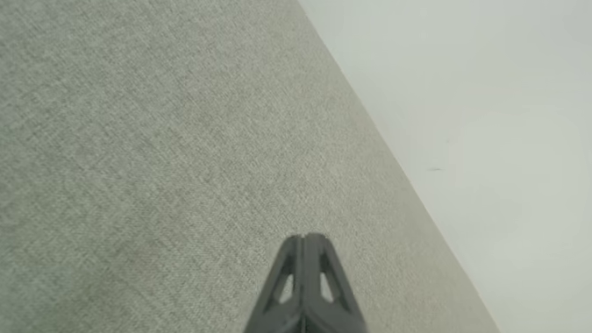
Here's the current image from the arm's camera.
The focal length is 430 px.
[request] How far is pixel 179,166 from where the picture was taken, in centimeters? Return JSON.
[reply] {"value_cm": 21.4}
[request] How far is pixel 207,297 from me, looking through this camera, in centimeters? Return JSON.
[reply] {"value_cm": 18.9}
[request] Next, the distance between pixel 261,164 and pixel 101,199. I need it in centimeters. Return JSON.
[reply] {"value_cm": 12.2}
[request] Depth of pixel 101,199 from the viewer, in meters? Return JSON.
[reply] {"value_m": 0.169}
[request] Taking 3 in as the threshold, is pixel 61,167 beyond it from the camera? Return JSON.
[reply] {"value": true}
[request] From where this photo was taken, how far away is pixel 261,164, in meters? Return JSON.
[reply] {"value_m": 0.277}
